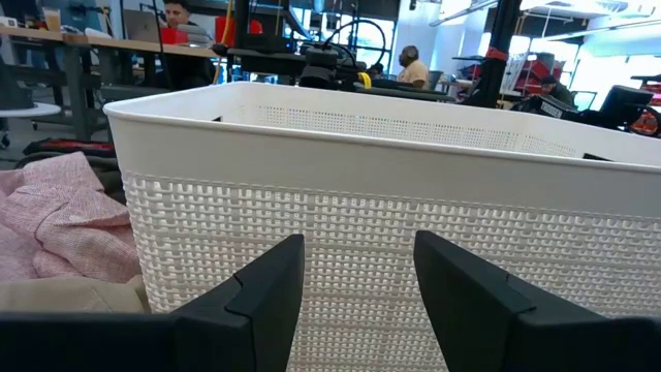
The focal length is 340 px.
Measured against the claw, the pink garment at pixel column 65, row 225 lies left.
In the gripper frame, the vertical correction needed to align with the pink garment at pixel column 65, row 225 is 4 cm down.
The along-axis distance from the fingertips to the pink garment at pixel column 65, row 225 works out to 10 cm.
